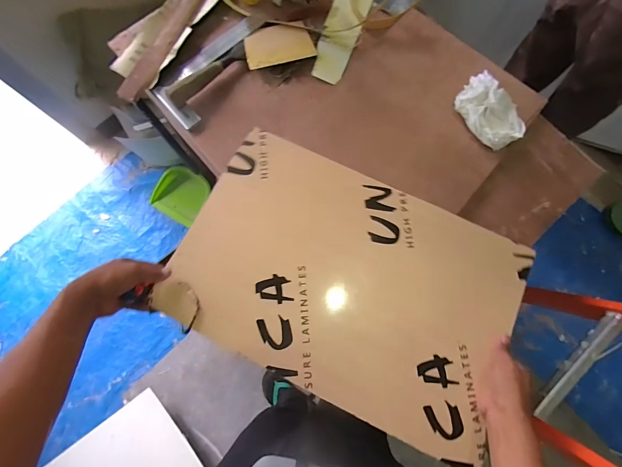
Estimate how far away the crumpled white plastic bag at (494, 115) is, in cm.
65.1
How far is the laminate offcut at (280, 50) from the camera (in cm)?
71.5
